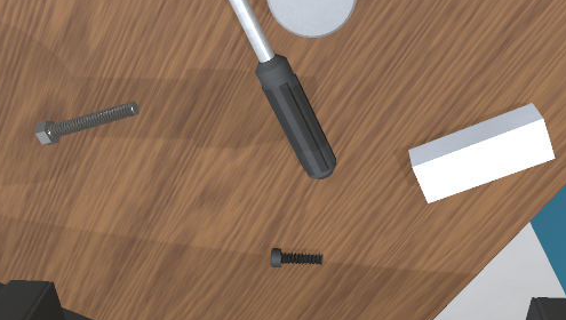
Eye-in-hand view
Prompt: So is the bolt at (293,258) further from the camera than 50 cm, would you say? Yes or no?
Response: no

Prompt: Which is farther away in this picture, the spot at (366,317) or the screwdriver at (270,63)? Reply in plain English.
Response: When the spot at (366,317) and the screwdriver at (270,63) are compared by camera distance, the farther is the spot at (366,317).

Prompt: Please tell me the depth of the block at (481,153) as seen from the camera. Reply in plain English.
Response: From where the picture was taken, the block at (481,153) is about 22.8 cm away.

